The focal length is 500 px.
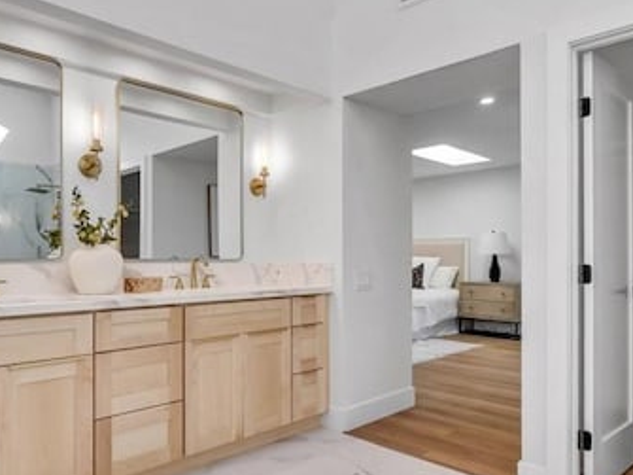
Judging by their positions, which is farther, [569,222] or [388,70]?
[388,70]

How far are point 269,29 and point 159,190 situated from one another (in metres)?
1.15

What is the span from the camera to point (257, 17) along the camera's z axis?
2.95 meters

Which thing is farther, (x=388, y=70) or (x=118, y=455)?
(x=388, y=70)

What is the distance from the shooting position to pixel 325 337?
3.21 meters

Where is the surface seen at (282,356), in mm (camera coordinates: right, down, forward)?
(-213, 703, 2891)

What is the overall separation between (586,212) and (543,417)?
95cm

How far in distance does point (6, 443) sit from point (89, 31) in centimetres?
187

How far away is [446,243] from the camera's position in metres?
8.33

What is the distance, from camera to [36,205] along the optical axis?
236cm

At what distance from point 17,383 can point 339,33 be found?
108 inches

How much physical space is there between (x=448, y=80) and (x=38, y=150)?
228cm

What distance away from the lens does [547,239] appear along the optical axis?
2391 mm

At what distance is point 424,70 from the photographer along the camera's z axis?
288cm

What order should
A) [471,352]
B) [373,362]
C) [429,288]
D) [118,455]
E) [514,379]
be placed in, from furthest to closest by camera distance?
[429,288] → [471,352] → [514,379] → [373,362] → [118,455]

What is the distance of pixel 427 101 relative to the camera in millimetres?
3449

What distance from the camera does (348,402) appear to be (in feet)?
10.5

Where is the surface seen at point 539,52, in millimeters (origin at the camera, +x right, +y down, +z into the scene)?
(1011, -850, 2480)

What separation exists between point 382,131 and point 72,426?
269 centimetres

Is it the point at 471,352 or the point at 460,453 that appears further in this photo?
the point at 471,352

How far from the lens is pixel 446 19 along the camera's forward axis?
280 centimetres

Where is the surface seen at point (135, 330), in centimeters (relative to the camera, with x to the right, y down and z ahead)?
(-83, 42, 217)

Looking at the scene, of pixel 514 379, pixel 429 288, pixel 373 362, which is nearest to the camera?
pixel 373 362
